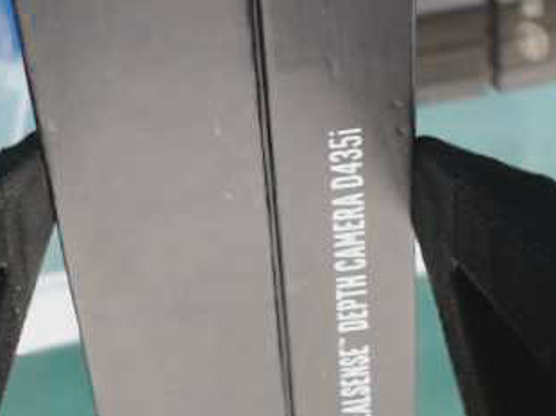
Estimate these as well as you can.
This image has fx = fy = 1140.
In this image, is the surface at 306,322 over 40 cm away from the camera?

No.

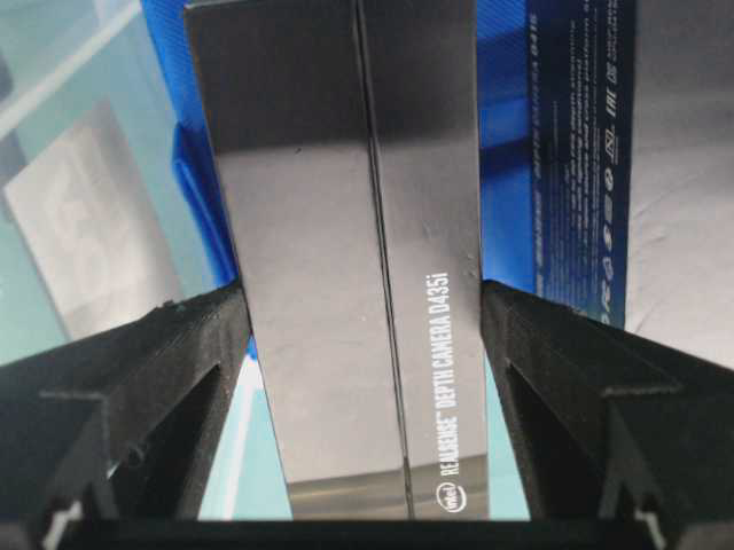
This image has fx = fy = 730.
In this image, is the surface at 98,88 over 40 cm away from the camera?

No.

